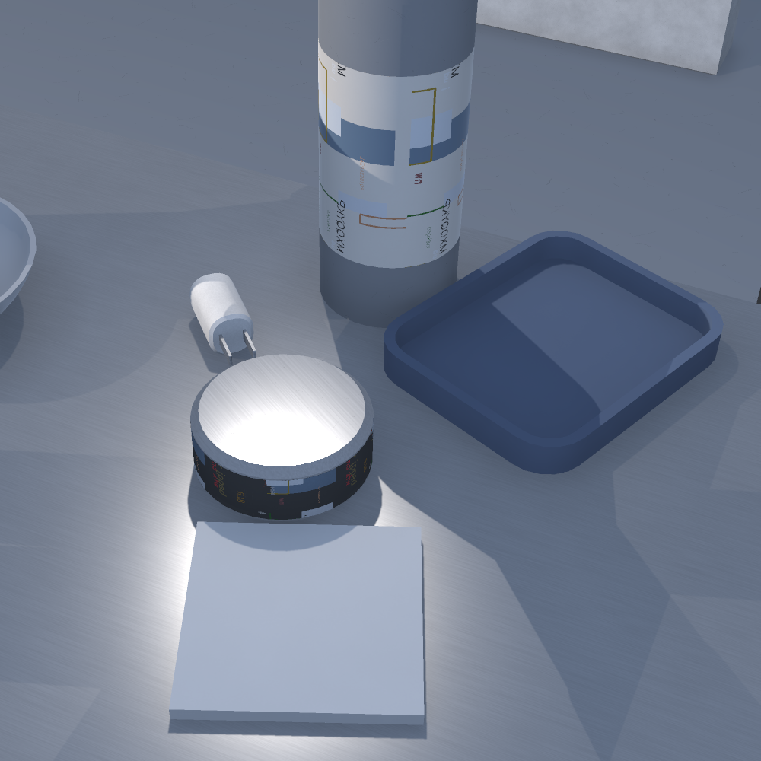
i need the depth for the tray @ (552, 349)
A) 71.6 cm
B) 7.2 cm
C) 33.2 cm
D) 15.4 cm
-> A
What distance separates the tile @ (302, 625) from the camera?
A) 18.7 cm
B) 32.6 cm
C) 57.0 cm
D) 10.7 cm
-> C
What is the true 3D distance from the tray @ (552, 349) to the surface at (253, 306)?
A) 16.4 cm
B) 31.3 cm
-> A
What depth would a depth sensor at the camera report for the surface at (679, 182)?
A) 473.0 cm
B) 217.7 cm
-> B
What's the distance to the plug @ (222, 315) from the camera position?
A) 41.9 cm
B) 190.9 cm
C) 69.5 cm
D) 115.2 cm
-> C
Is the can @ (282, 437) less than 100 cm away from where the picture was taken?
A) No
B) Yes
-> B
